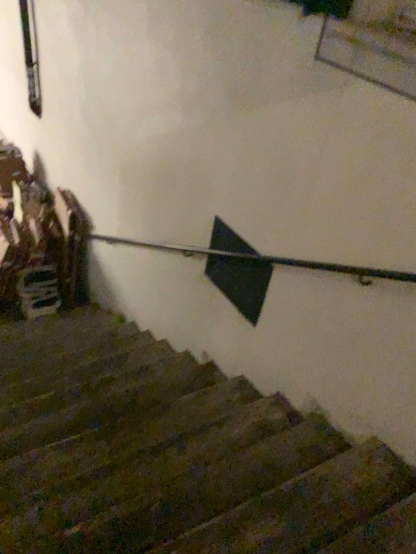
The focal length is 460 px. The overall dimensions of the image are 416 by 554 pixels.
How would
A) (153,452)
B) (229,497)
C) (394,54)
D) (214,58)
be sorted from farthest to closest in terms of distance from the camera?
(214,58), (153,452), (229,497), (394,54)

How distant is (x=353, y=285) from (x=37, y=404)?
209cm

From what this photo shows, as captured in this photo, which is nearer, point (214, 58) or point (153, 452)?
point (153, 452)

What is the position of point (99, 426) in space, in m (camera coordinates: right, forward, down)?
(-0.60, 2.55, 0.87)

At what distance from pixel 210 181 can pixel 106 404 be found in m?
1.51

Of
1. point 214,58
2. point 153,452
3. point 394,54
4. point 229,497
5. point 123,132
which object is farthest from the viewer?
point 123,132

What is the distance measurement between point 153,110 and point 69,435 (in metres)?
2.21

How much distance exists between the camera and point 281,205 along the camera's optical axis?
7.75 ft

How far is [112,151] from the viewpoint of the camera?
4082 millimetres

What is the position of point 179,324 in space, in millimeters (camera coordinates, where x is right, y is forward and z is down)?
(-217, 3633, 425)

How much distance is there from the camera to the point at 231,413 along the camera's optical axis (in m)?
2.56

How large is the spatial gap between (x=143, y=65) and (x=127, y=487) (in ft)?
8.84

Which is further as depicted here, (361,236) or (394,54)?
(361,236)

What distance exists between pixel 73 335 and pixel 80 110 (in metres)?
2.23

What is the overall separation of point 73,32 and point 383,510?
4.46 m

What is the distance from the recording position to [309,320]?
7.82 ft

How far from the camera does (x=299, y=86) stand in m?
2.06

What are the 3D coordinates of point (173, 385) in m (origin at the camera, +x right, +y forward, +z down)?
(-0.22, 2.99, 0.74)

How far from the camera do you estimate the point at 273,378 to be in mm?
2762

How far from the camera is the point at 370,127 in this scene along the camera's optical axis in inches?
70.7

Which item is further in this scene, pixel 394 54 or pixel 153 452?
pixel 153 452

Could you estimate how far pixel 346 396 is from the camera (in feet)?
7.45

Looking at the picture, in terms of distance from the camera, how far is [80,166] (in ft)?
16.1
